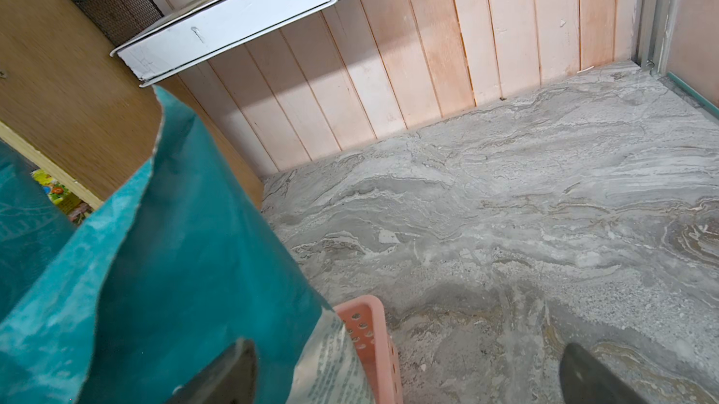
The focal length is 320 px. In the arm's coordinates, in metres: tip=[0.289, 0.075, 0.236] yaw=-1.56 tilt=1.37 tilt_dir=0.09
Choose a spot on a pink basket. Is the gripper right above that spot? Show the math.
Pink basket: pixel (362, 316)
Going straight down, the gripper lands: below the image
Offset right in the image ≈ -0.105 m
Offset up in the image ≈ 0.112 m
Image right, in the arm's axes = (cos(yaw), sin(yaw)) = (cos(-1.56), sin(-1.56)) = (0.011, -1.000)
Image up, in the arm's axes = (-sin(yaw), cos(yaw)) = (1.000, 0.011)
Move = offset right × image right + offset up × image up = -0.105 × (0.011, -1.000) + 0.112 × (1.000, 0.011) = (0.111, 0.106) m
New position = tip + move = (0.289, 0.075) + (0.111, 0.106) = (0.400, 0.181) m
Distance to move = √(0.111² + 0.106²) = 0.153 m
Lined up (within 0.02 m)? 0.153 ≥ 0.02, so no
